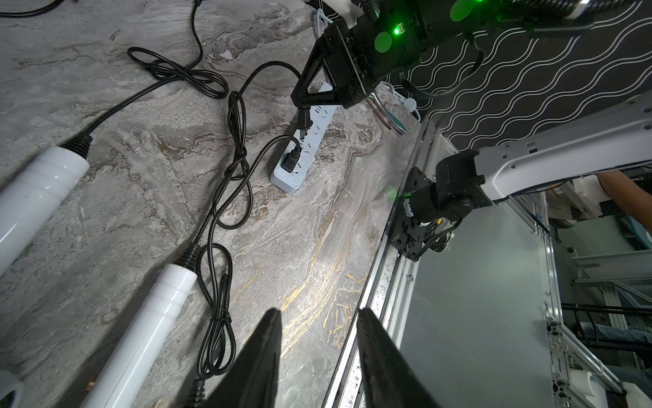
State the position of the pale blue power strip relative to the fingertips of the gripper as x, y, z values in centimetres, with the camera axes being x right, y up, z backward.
(-5.0, 6.6, -23.2)

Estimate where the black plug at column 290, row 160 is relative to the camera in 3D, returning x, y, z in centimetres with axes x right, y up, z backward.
(-4.3, 4.2, -32.6)

